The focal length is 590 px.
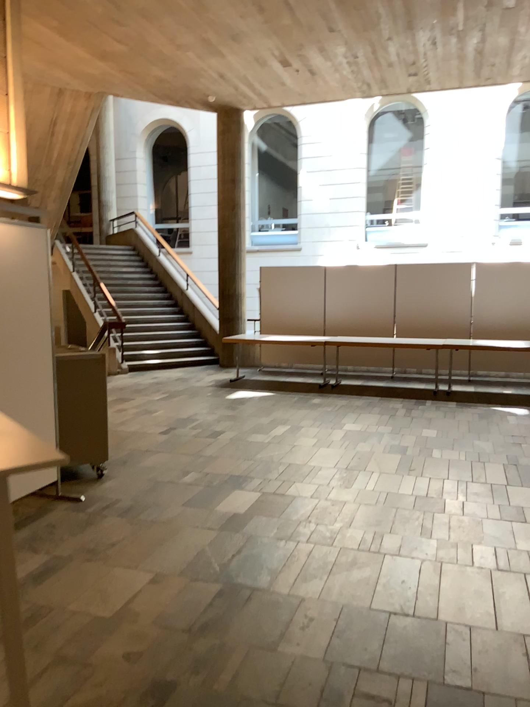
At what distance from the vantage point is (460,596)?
2.88m

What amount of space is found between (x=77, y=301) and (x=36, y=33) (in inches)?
73.9

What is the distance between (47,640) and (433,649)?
5.40 feet

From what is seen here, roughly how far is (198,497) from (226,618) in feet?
5.05

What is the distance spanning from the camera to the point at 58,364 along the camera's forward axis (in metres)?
4.25

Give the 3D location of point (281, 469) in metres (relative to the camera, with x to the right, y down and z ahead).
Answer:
(0.14, 1.00, 4.77)

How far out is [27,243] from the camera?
3842 mm

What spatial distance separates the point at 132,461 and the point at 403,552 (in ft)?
8.01

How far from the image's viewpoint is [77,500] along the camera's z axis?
13.6 ft

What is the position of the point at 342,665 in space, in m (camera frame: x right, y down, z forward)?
(0.31, 1.28, 2.36)

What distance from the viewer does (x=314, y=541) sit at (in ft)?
11.5

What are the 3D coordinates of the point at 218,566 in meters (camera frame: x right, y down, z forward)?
(-0.25, 1.20, 3.20)

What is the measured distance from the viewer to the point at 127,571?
314 cm

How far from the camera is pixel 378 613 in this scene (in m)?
2.73

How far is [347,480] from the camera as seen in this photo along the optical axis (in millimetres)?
4531

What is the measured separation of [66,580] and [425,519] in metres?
2.22

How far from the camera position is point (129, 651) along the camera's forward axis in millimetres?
2436
